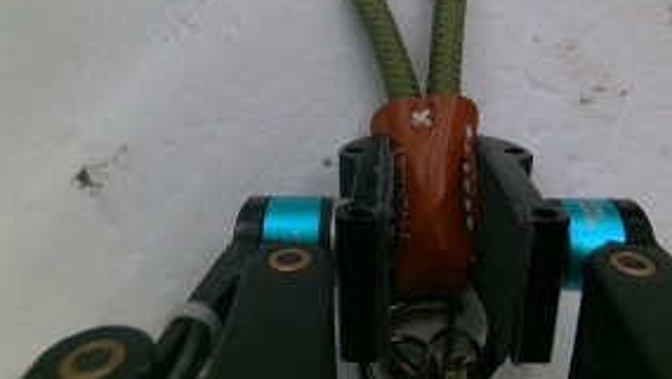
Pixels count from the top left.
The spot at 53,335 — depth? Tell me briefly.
Around 11.1 centimeters.
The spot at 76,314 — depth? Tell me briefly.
Around 11.1 centimeters.
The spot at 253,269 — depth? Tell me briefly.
Around 6.7 centimeters.
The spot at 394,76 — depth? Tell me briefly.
Around 9.4 centimeters.
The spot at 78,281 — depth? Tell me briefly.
Around 11.2 centimeters.
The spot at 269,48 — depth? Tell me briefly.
Around 11.9 centimeters.
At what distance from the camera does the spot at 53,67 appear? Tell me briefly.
12.0 centimeters.
